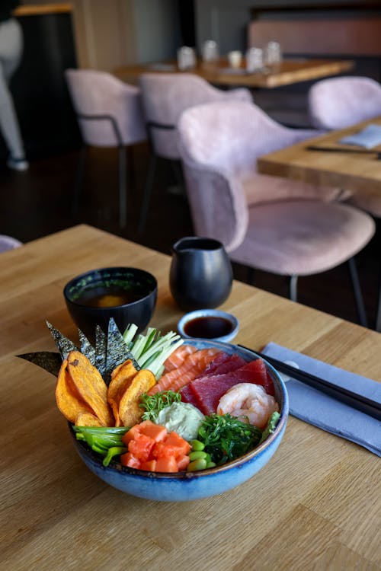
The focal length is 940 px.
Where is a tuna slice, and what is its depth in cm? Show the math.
Pixel: (225, 381)
Opposite edges: (181, 394), (267, 371)
Size in the image = sqrt((267 - 181)^2 + (394 - 371)^2) = 89 px
Real size: about 8.6 cm
Depth = focal length * real size / size in the image = 940 * 8.6 / 89 = 90.8 cm
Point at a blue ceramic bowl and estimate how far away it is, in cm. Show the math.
Pixel: (198, 478)
Opposite edges: (117, 489), (286, 417)
Size in the image = sqrt((286 - 117)^2 + (489 - 417)^2) = 184 px
Real size: about 15.6 cm
Depth = focal length * real size / size in the image = 940 * 15.6 / 184 = 79.7 cm
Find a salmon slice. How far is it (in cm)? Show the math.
Pixel: (185, 371)
Opposite edges: (149, 394), (216, 349)
Size in the image = sqrt((216 - 149)^2 + (394 - 349)^2) = 81 px
Real size: about 8.2 cm
Depth = focal length * real size / size in the image = 940 * 8.2 / 81 = 95.2 cm
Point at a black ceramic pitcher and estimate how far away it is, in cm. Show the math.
Pixel: (200, 273)
Opposite edges: (196, 237), (201, 308)
Size in the image = sqrt((201 - 196)^2 + (308 - 237)^2) = 71 px
Real size: about 8.6 cm
Depth = focal length * real size / size in the image = 940 * 8.6 / 71 = 113.9 cm
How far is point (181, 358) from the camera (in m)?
0.965
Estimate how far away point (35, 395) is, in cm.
100.9
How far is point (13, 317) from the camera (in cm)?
117.6
